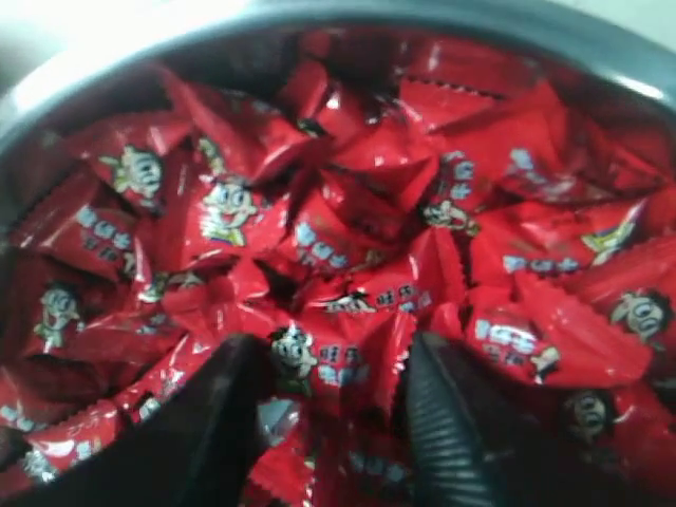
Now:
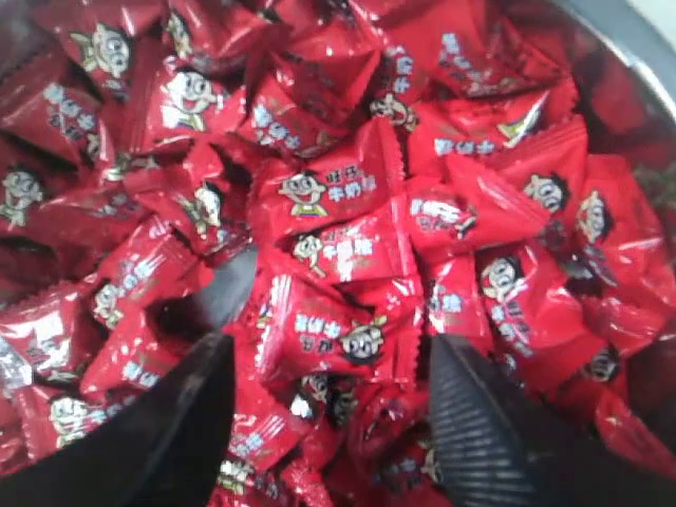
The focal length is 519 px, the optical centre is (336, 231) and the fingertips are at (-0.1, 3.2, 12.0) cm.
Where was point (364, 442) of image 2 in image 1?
out of view
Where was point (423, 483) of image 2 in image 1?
out of view
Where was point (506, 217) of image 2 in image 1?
[596, 358]
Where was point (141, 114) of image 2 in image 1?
[177, 232]
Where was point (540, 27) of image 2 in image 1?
[636, 127]
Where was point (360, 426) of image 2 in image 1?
out of view
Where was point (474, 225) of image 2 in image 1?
[556, 368]
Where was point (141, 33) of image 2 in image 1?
[172, 151]
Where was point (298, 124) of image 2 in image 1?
[345, 244]
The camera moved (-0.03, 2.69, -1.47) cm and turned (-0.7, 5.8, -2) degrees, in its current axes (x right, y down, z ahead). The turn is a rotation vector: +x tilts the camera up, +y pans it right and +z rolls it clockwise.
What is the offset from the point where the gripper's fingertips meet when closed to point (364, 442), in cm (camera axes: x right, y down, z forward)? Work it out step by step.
Same point in image 1: out of view, so can't triangulate
Depth ≈ 13.1 cm
Right of the camera = (x - centre x) · depth / focal length = (364 - 336) · 13.1 / 519 = 0.7 cm
Down from the camera = (y - centre y) · depth / focal length = (442 - 231) · 13.1 / 519 = 5.3 cm
From the fingertips = (right, down, depth) - fingertips = (0.7, 5.3, 13.1) - (-0.1, 3.2, 12.0) = (0.8, 2.1, 1.1) cm
Would the fingertips close on that exact spot? no
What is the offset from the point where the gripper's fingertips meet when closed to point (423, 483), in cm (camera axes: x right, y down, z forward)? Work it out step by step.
Same point in image 1: out of view, so can't triangulate
Depth ≈ 13.2 cm
Right of the camera = (x - centre x) · depth / focal length = (423 - 336) · 13.2 / 519 = 2.2 cm
Down from the camera = (y - centre y) · depth / focal length = (483 - 231) · 13.2 / 519 = 6.4 cm
From the fingertips = (right, down, depth) - fingertips = (2.2, 6.4, 13.2) - (-0.1, 3.2, 12.0) = (2.3, 3.2, 1.2) cm
Would the fingertips close on that exact spot? no
